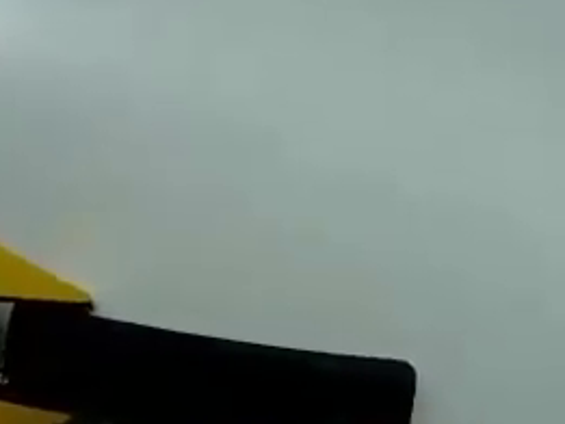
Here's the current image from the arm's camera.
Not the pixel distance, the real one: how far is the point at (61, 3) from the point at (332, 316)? Best guess: 9.7 inches.
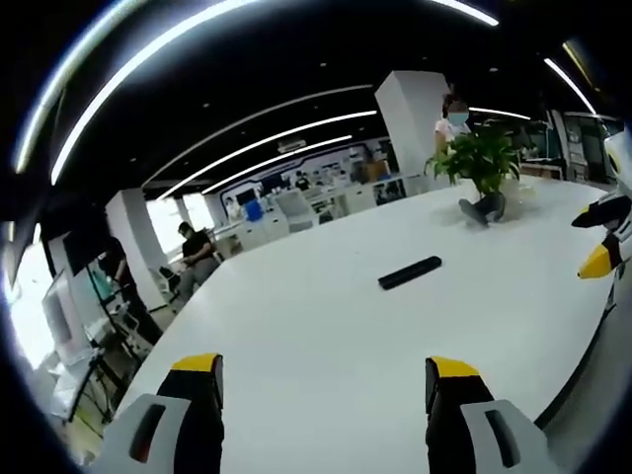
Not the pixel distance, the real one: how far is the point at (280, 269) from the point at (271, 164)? Best guess: 209.3 inches.
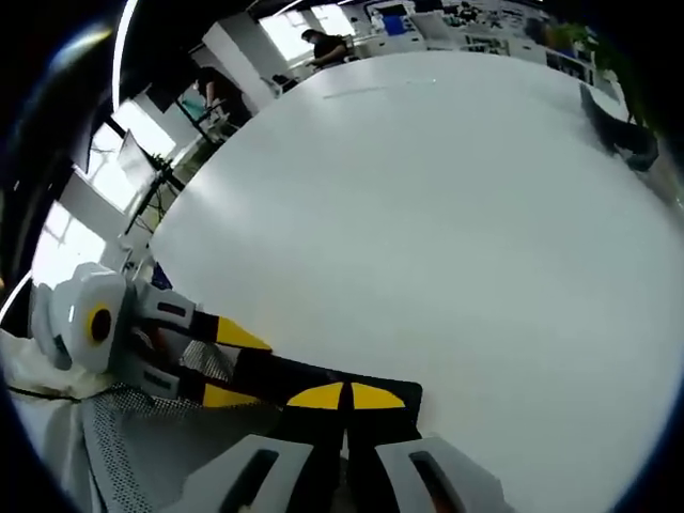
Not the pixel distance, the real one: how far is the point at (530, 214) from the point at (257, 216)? Best guess: 12.6 inches.
